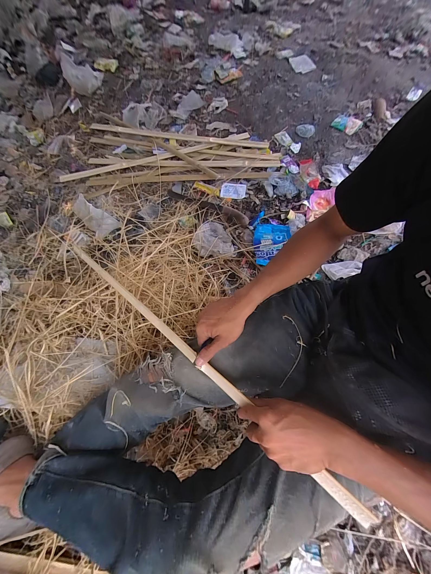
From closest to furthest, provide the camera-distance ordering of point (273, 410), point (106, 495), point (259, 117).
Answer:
point (273, 410)
point (106, 495)
point (259, 117)

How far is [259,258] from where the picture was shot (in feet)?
2.575

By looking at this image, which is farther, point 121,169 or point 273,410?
point 121,169

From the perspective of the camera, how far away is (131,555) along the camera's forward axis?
309 millimetres

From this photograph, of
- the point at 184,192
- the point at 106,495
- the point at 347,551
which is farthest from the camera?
the point at 184,192

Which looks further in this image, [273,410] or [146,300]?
[146,300]

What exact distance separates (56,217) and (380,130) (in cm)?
150.2

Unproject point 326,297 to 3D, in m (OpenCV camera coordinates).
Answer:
(0.222, 0.020, 0.423)

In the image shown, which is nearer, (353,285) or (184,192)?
(353,285)

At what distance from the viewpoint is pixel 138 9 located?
1378mm

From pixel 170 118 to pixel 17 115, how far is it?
0.883m

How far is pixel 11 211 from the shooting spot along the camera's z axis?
0.934 meters

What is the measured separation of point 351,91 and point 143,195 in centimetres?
118.3

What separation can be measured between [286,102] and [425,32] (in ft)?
3.495

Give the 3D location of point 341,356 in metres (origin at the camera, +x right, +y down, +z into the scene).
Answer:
(0.207, 0.114, 0.347)

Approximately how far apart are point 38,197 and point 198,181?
2.455 ft

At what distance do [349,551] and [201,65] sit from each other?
6.681ft

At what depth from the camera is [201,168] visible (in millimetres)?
949

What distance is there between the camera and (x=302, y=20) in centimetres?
141.6

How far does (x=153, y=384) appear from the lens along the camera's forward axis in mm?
405

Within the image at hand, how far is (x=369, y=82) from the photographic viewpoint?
1.098 m

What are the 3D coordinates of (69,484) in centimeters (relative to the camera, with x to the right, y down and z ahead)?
(-27.6, 37.5, 40.1)

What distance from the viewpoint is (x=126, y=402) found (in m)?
0.402
